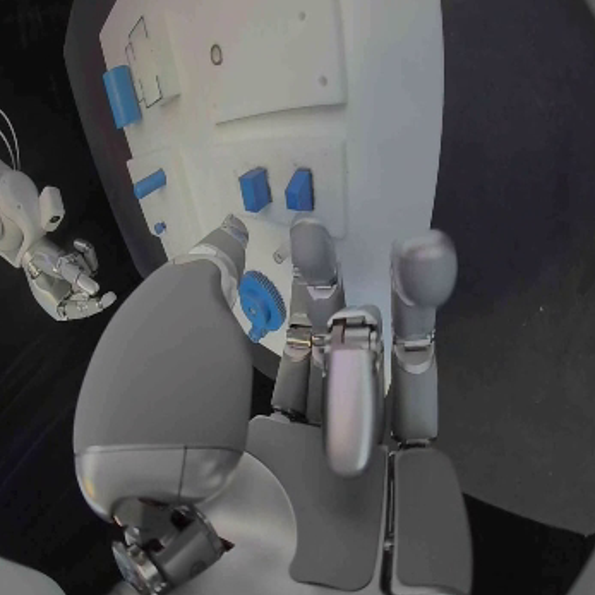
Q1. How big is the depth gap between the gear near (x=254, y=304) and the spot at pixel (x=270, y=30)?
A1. 13.0 centimeters.

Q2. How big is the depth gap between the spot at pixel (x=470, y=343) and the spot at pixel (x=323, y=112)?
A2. 2.5 centimeters.

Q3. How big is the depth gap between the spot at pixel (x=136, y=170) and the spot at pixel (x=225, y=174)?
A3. 7.4 centimeters.

